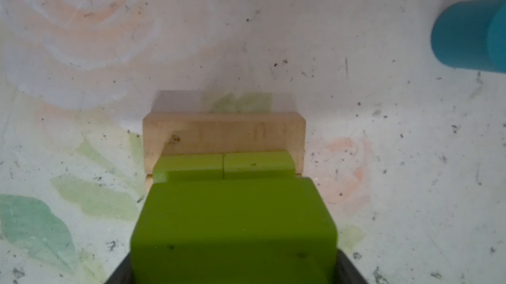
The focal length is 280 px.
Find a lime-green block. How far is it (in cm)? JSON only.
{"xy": [234, 244], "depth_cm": 8.0}
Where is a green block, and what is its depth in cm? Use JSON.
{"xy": [264, 164], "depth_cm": 11.8}
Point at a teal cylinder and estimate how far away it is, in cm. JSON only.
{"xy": [493, 34], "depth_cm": 10.8}
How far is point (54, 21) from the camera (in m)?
0.130
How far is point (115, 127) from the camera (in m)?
0.141
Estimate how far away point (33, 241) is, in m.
0.153
